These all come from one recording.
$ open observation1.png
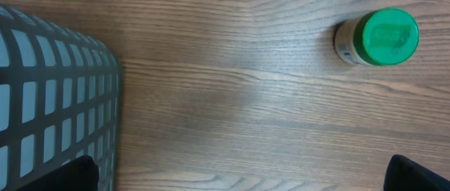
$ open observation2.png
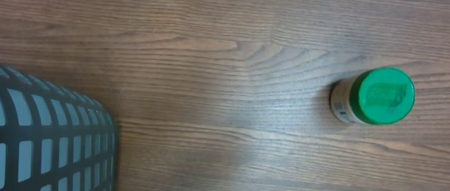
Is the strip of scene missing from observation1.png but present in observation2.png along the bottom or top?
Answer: top
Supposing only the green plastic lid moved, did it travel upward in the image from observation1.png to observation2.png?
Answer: no
